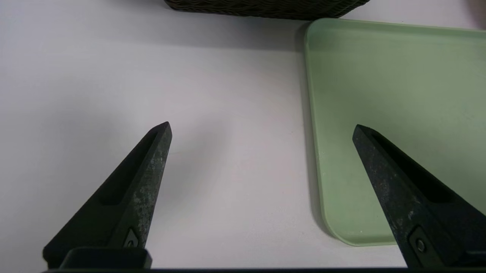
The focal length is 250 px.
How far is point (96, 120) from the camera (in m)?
0.248
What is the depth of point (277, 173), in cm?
25.6
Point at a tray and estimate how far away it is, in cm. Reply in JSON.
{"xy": [397, 74], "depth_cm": 31.0}
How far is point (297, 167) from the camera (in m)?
0.261
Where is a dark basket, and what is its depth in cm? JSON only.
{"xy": [319, 11], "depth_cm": 29.3}
